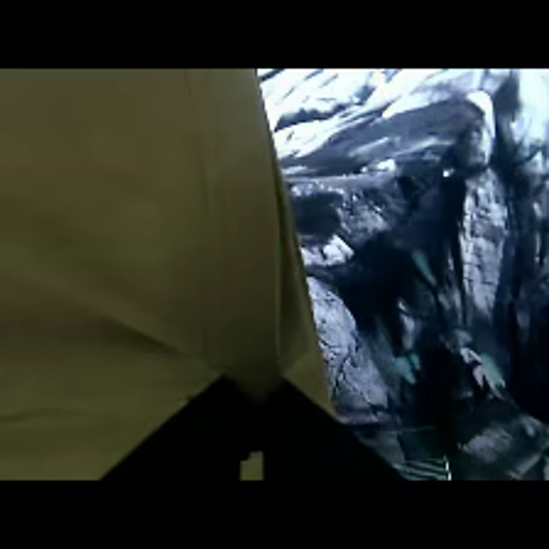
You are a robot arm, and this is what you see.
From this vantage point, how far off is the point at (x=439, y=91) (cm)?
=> approx. 19.4 centimeters
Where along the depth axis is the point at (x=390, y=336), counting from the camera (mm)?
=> approx. 237 millimeters
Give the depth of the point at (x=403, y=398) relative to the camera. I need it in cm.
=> approx. 24.9 centimeters
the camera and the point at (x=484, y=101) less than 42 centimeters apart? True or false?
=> true
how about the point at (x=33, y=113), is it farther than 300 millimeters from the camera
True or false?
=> false
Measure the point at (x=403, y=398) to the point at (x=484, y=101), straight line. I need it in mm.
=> approx. 125 millimeters
